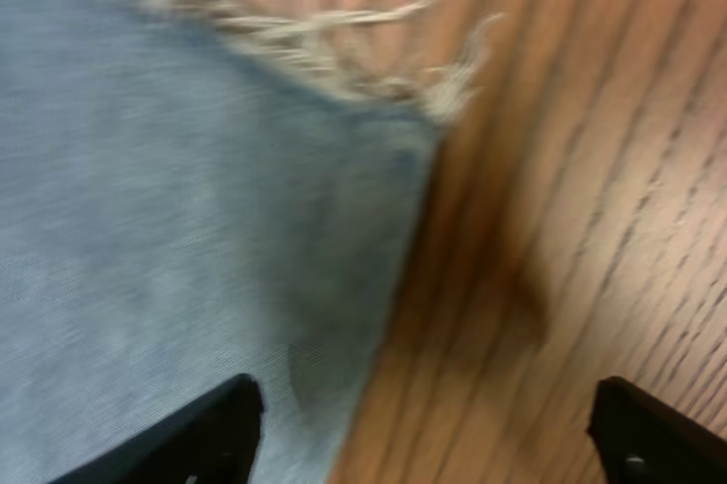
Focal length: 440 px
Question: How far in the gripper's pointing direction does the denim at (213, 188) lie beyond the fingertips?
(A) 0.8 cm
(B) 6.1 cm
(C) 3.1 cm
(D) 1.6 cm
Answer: C

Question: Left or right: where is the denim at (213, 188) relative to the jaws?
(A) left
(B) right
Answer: A

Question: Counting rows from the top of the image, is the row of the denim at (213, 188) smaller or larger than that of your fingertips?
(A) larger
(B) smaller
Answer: B

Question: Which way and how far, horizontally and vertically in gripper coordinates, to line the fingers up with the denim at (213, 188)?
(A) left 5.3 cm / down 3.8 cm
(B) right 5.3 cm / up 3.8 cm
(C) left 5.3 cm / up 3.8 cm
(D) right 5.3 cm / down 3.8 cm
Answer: C

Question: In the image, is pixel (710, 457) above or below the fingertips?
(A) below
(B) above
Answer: A

